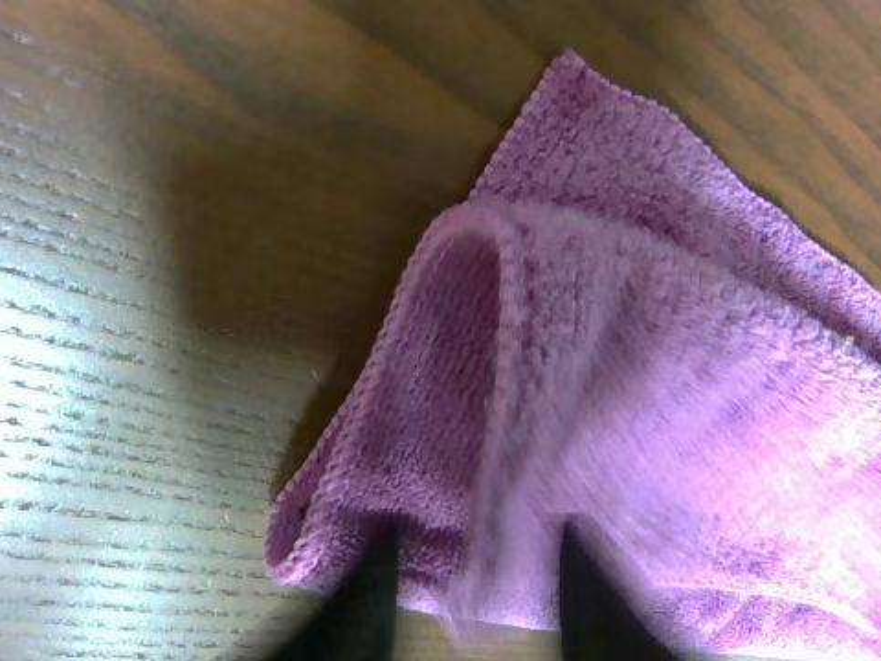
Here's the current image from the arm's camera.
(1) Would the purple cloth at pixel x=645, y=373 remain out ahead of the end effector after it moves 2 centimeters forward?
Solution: Yes.
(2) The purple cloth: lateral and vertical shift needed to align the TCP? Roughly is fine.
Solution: Right by 4 centimeters and up by 0 centimeters.
